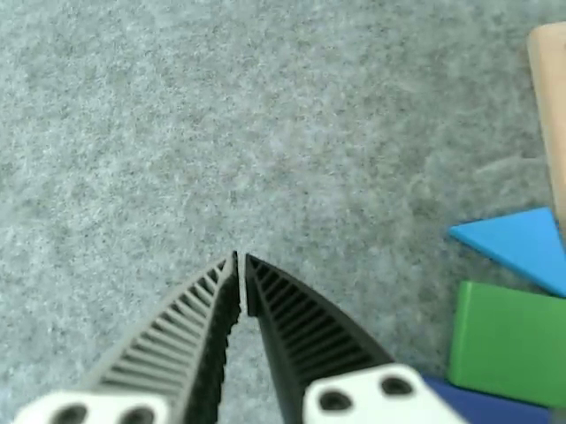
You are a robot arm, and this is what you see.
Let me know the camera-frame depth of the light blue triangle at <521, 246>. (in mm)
138 millimetres.
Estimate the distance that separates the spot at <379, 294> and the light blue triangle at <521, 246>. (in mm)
51 millimetres.
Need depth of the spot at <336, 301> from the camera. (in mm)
150 millimetres.
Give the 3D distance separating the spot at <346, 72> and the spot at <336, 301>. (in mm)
94 millimetres.
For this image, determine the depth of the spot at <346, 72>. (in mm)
167 millimetres.
